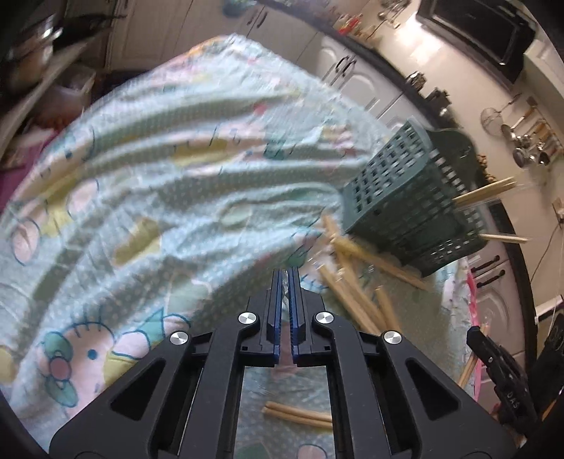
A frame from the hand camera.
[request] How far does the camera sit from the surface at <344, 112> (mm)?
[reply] 408
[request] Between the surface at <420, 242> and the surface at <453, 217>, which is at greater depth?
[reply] surface at <420, 242>
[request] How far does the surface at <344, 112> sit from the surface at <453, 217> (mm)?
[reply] 335
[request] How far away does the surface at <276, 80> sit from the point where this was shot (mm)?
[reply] 335
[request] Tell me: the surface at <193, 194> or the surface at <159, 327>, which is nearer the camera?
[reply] surface at <159, 327>
